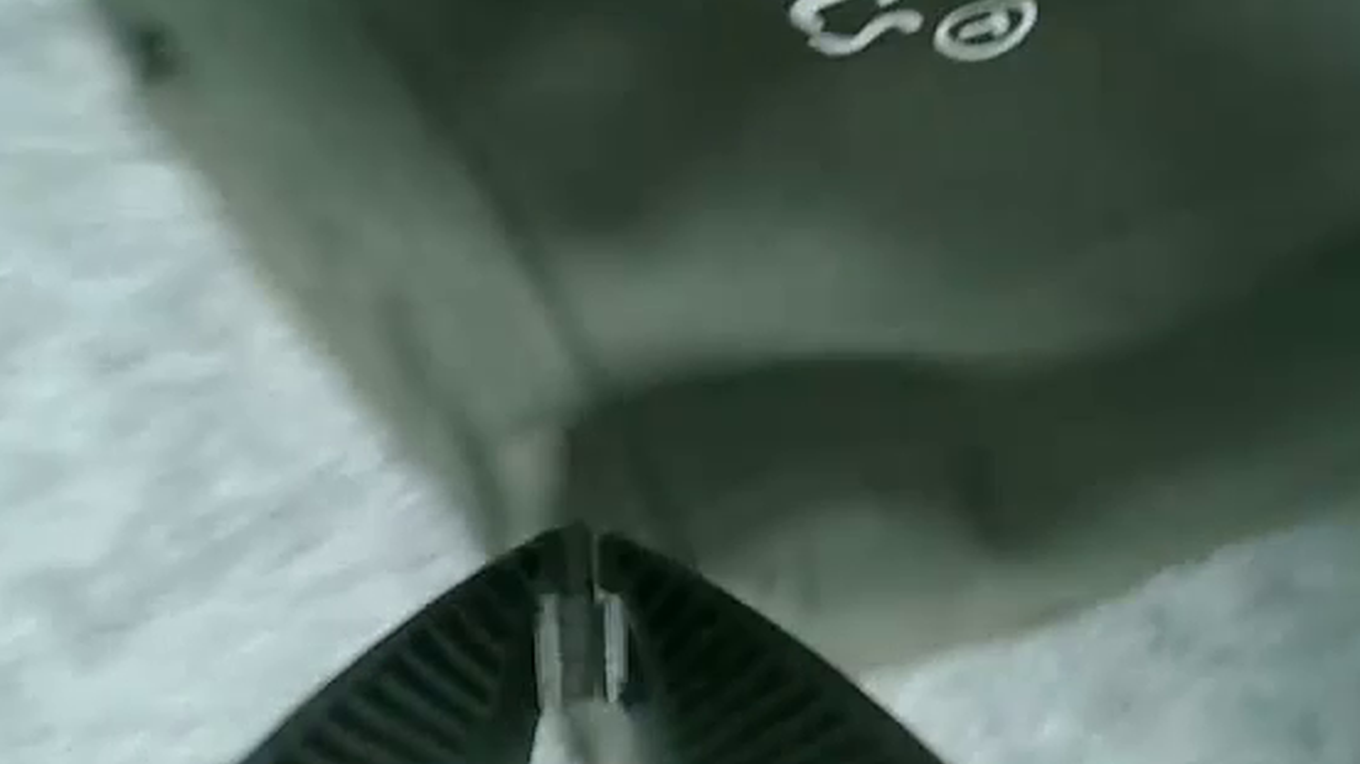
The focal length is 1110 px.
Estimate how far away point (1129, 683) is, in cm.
19.4
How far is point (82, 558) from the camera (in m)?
0.18
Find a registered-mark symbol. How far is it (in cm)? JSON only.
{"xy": [984, 28], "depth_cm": 14.0}
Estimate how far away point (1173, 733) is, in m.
0.20
